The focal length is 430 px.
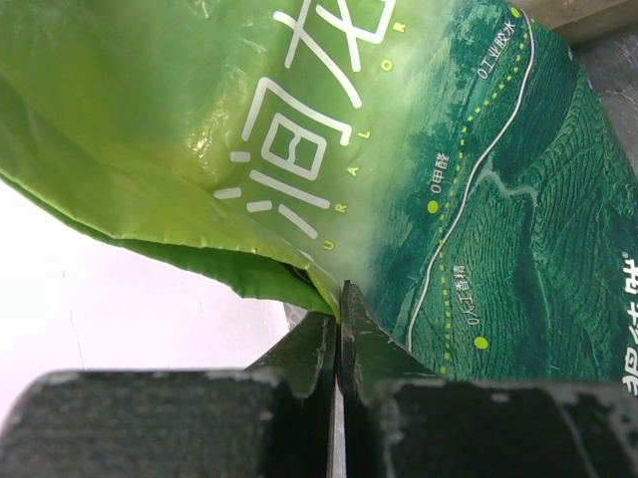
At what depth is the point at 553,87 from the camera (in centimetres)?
17.3

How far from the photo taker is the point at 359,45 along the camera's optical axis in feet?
0.501

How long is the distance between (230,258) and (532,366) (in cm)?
12.1

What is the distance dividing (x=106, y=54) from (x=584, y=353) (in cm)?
19.6

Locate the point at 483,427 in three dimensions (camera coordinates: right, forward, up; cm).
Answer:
(1.2, 3.1, -1.4)

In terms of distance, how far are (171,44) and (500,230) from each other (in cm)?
13.3

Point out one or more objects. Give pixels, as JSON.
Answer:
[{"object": "green film", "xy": [476, 179]}]

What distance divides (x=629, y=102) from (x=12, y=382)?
0.554 metres

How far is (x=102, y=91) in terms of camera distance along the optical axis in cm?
12.0

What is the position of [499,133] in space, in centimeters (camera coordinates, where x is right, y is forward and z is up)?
(7.1, 16.3, 4.1)

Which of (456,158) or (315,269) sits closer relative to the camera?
(315,269)

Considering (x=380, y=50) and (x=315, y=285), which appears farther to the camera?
(x=380, y=50)

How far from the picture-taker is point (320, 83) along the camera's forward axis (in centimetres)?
15.0

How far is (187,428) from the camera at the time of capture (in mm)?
32

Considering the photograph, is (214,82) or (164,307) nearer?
(214,82)

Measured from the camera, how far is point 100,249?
0.487 metres

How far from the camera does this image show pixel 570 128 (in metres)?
0.176

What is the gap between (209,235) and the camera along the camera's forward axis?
0.109m
